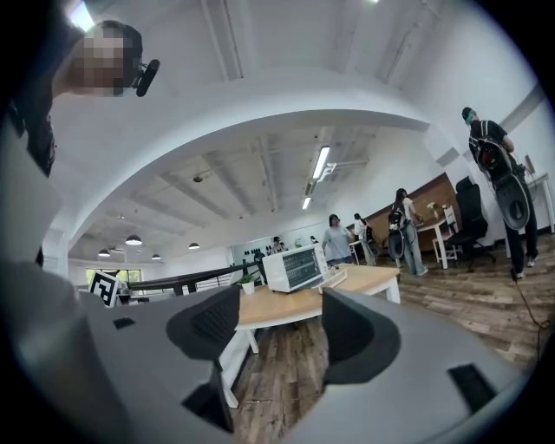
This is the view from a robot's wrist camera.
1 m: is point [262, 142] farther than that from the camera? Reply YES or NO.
YES
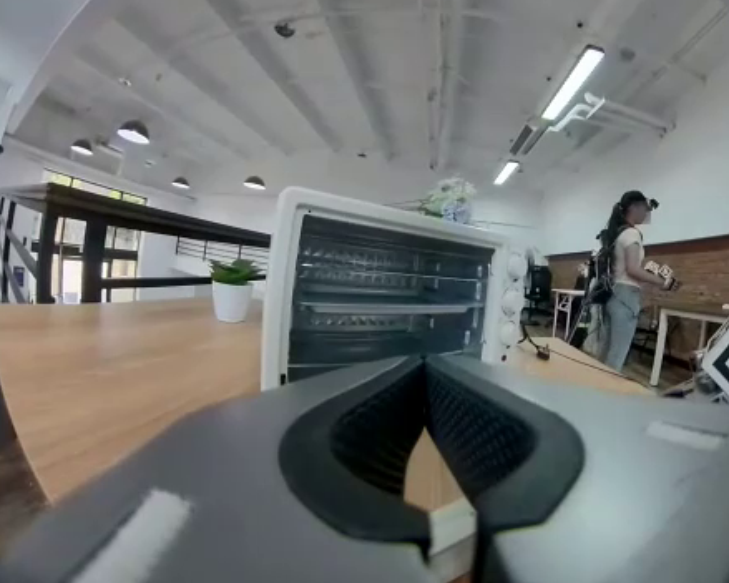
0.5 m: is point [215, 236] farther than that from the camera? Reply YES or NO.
YES
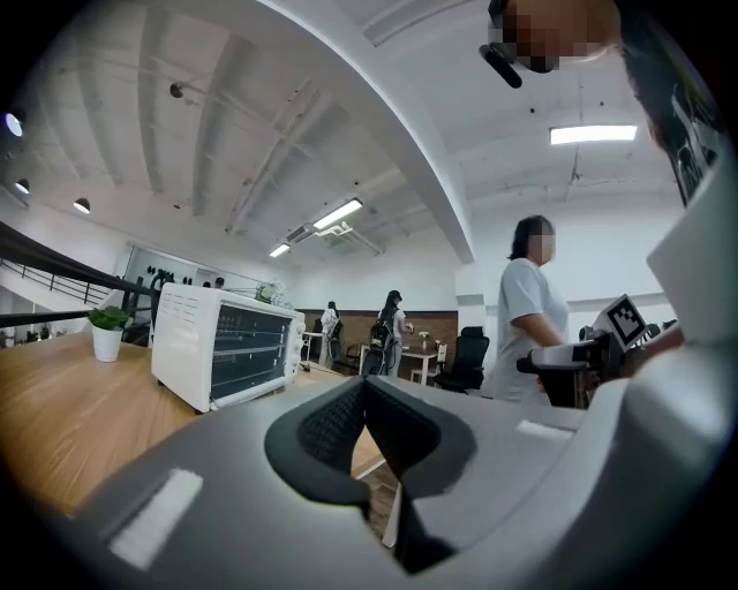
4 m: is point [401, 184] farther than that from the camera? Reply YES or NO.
NO
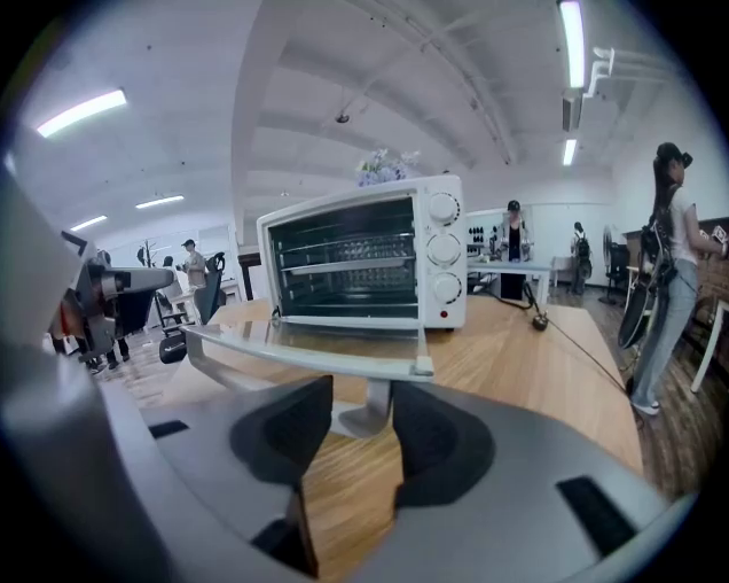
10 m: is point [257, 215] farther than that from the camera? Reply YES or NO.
NO
